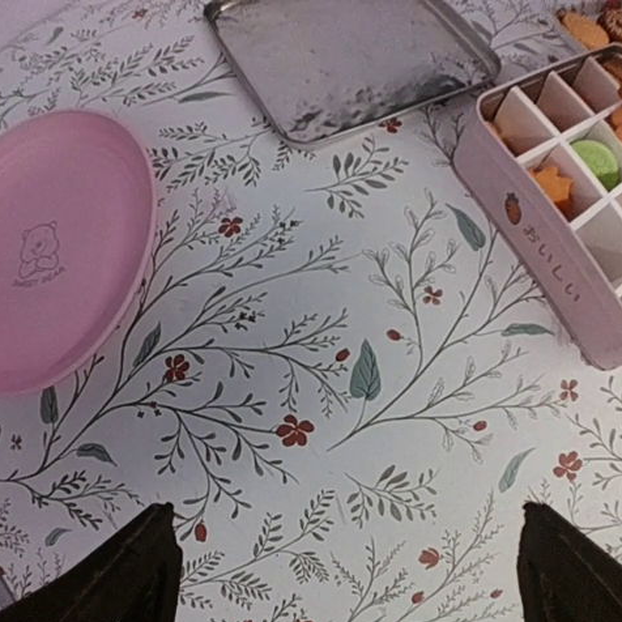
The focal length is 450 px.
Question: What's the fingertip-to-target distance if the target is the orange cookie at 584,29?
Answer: My estimate: 43.0 cm.

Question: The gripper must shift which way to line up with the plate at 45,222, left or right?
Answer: That's left.

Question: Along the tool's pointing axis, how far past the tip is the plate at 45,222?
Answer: 18.8 cm more.

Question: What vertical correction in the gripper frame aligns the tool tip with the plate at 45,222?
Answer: You'd move 3.1 cm up.

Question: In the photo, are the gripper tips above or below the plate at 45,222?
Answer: In the photo, the gripper tips are below the plate at 45,222.

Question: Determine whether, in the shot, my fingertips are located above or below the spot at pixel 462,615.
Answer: The fingertips appear above the spot at pixel 462,615 in the shot.

